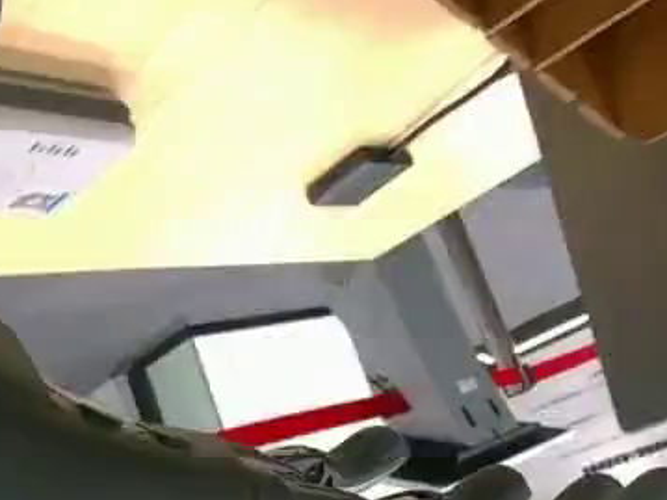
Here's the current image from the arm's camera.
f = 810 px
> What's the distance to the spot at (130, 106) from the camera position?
41.5 cm
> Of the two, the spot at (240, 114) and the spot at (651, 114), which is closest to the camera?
the spot at (651, 114)
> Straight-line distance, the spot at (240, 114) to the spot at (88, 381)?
376.7 cm
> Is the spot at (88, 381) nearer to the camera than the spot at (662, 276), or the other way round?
the spot at (662, 276)
